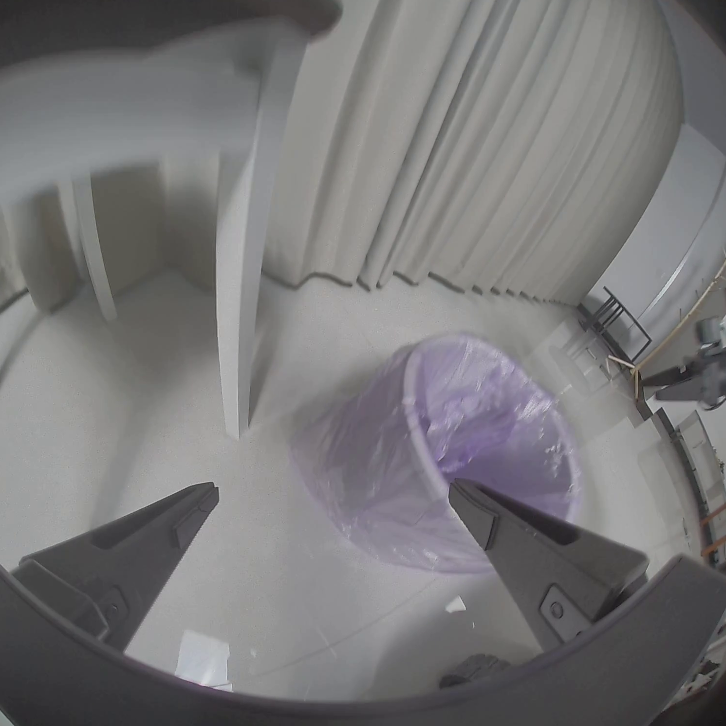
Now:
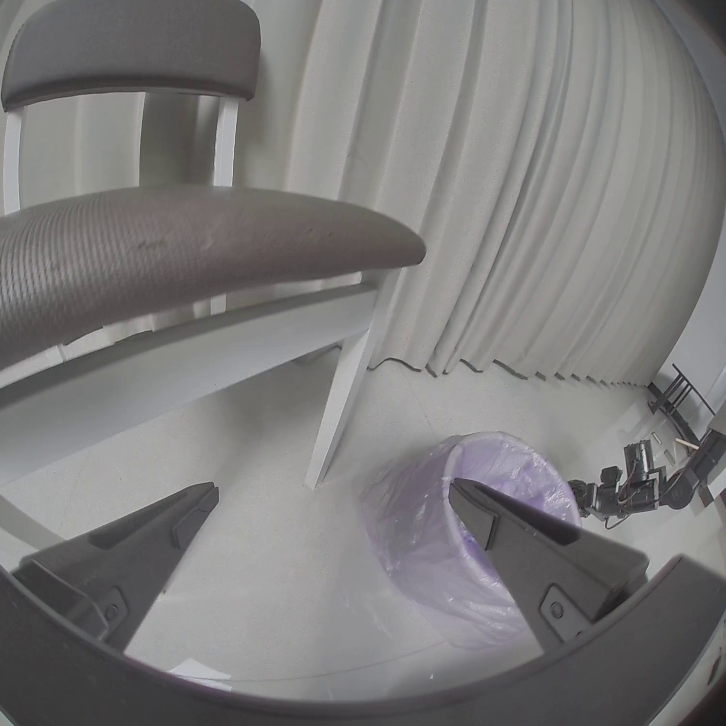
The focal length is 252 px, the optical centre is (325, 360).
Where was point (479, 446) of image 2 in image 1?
[439, 352]
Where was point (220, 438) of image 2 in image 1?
[117, 397]
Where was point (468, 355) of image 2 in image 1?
[402, 266]
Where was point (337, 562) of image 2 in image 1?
[283, 522]
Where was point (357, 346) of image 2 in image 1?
[240, 200]
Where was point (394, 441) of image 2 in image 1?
[329, 365]
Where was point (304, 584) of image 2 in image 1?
[250, 557]
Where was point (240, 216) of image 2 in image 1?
moved
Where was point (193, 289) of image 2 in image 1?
moved
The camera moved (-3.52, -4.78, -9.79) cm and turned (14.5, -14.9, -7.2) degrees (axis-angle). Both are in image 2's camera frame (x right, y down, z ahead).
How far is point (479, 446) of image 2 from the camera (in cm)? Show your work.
Same point in image 1: (439, 352)
Lens distortion: too large to triangulate
Depth ≈ 31.3 cm
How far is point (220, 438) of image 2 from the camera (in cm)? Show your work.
Same point in image 1: (117, 397)
Lens distortion: too large to triangulate
Depth ≈ 48.7 cm
